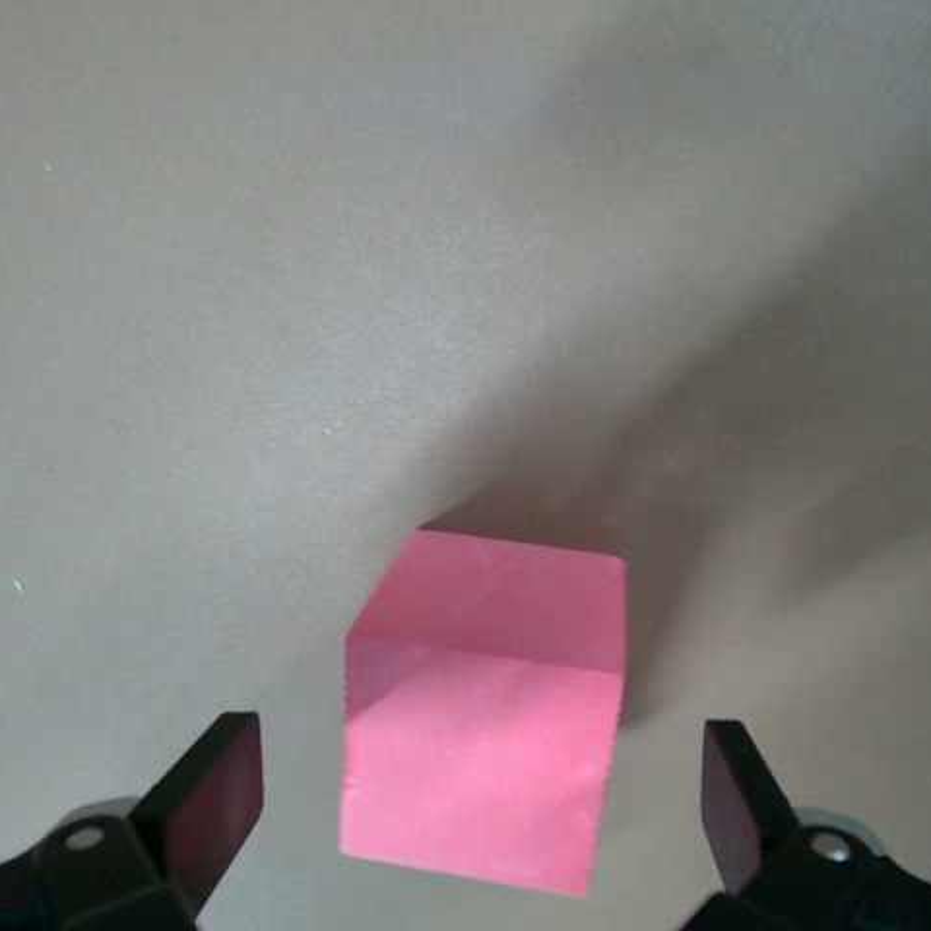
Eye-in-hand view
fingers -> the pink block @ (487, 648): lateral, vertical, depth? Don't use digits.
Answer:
two millimetres right, twenty-seven millimetres up, six millimetres back
